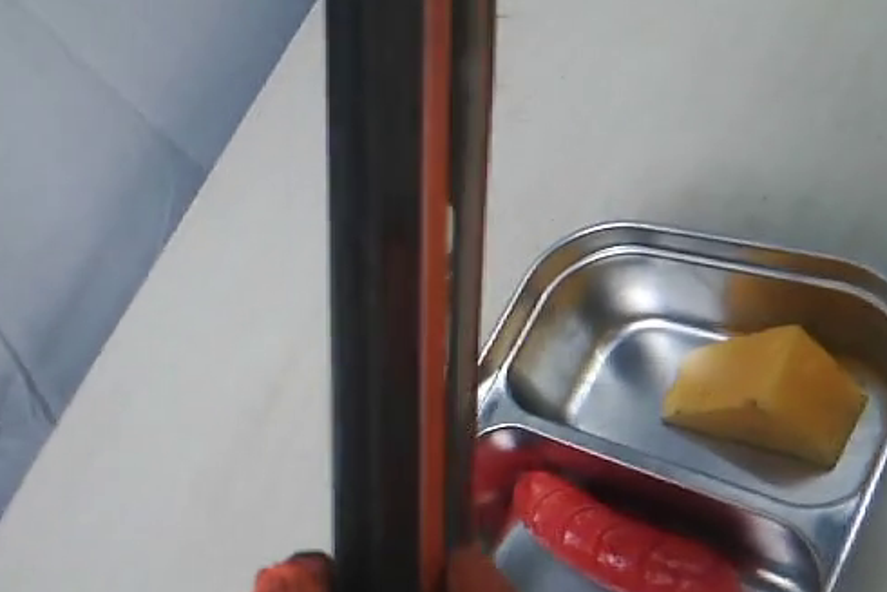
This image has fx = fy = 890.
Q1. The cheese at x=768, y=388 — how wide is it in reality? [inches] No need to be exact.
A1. 2 inches

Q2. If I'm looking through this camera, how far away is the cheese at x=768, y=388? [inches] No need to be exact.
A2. 13 inches

